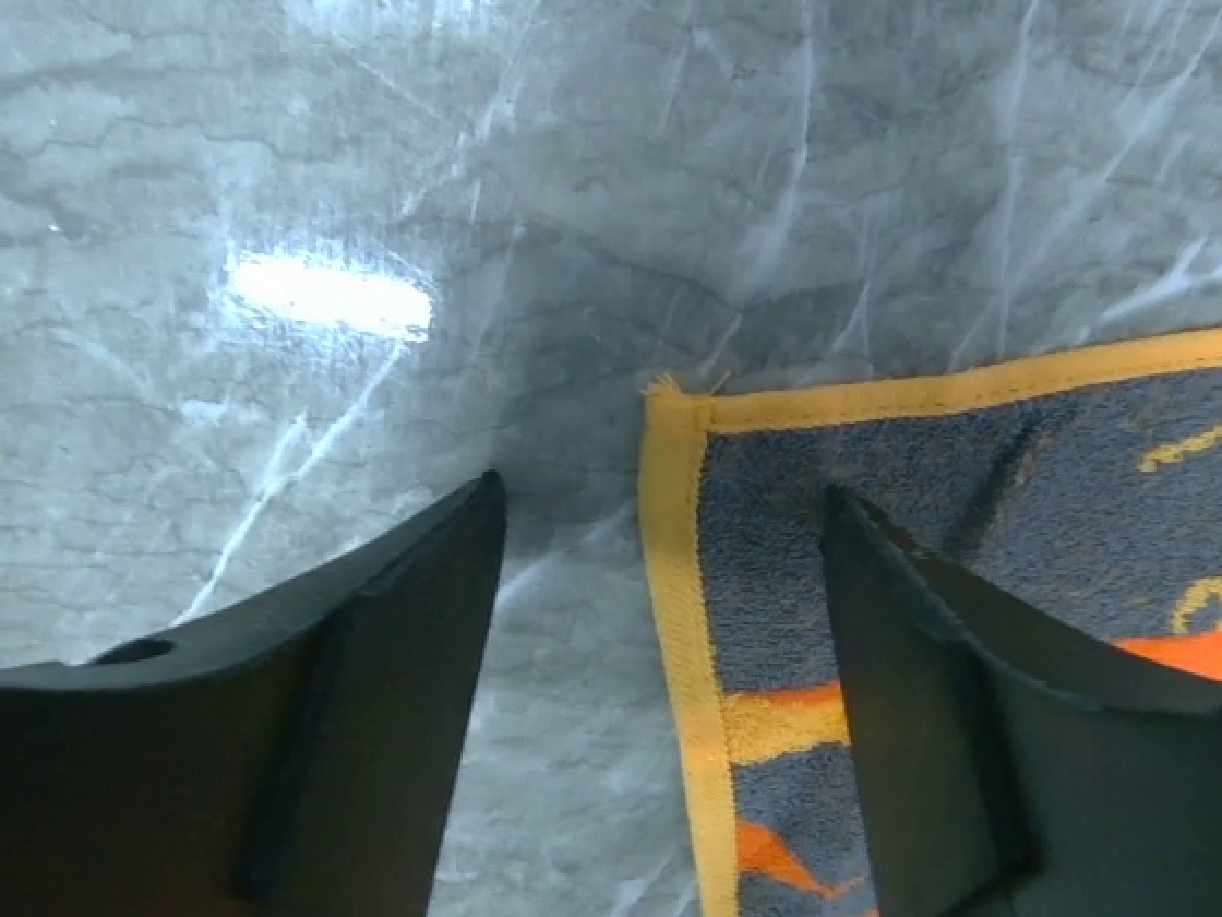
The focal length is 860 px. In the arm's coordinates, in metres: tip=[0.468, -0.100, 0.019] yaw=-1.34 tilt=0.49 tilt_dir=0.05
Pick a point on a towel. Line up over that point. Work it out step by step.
Towel: at (1181, 492)
Where the gripper would land: (660, 488)
Gap right in the image: about 0.099 m
Gap up in the image: about -0.004 m
Image right, in the arm's axes = (cos(yaw), sin(yaw)) = (cos(-1.34), sin(-1.34)) = (0.229, -0.973)
Image up, in the arm's axes = (-sin(yaw), cos(yaw)) = (0.973, 0.229)
Move = gap right * image right + gap up * image up = 0.099 * (0.229, -0.973) + (-0.004) * (0.973, 0.229) = (0.019, -0.097) m
New position = tip + move = (0.468, -0.100) + (0.019, -0.097) = (0.487, -0.197) m
Length of the move = sqrt(0.019^2 + (-0.097)^2) = 0.099 m
Lined up to begin with (within 0.02 m)? 0.099 >= 0.02, so no
